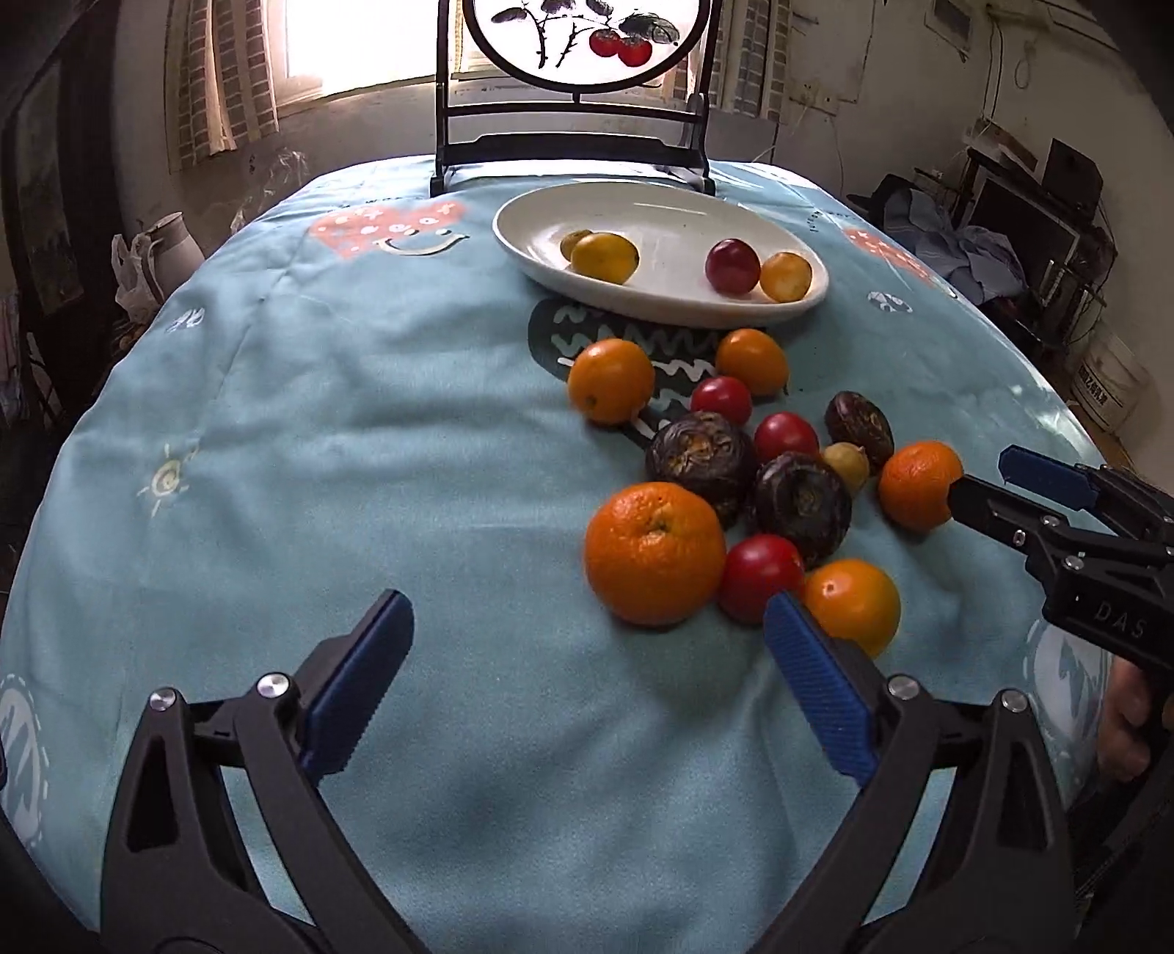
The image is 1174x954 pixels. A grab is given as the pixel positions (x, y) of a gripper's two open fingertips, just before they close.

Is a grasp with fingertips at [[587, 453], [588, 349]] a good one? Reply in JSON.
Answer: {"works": true}

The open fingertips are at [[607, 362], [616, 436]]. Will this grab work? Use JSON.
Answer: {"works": true}

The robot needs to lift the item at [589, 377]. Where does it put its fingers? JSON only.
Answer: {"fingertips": [[553, 376], [673, 410]]}

